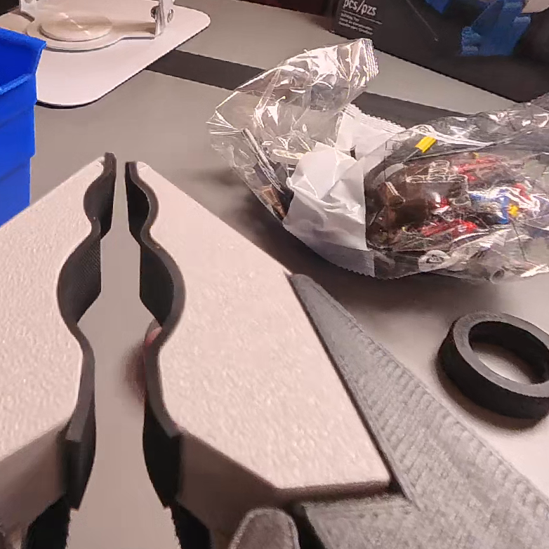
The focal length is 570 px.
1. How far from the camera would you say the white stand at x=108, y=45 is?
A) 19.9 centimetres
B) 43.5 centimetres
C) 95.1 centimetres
B
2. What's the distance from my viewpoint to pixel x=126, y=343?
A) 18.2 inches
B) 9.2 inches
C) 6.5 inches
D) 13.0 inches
B
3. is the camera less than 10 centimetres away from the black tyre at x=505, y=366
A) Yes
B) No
B
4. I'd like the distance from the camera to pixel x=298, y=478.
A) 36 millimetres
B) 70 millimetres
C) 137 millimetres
B
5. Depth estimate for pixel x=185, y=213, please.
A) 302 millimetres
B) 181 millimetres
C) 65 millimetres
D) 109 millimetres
D
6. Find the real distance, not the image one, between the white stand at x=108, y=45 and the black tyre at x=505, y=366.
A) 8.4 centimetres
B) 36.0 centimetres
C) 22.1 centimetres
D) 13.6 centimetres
B
